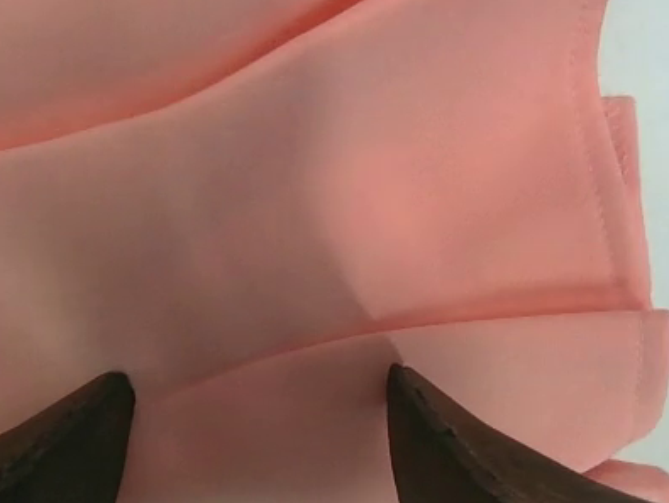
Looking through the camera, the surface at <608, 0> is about 15.5 centimeters away.
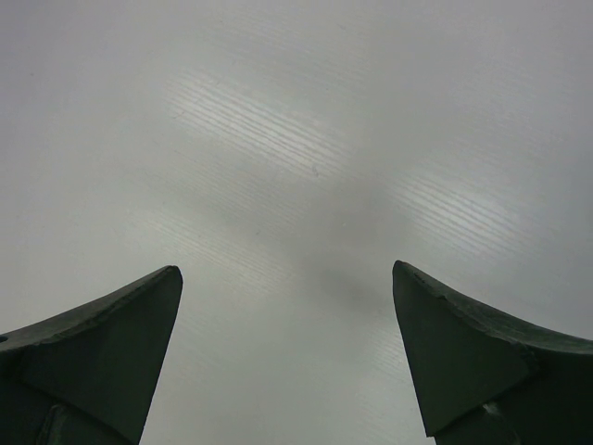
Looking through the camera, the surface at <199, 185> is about 29.5 centimeters away.
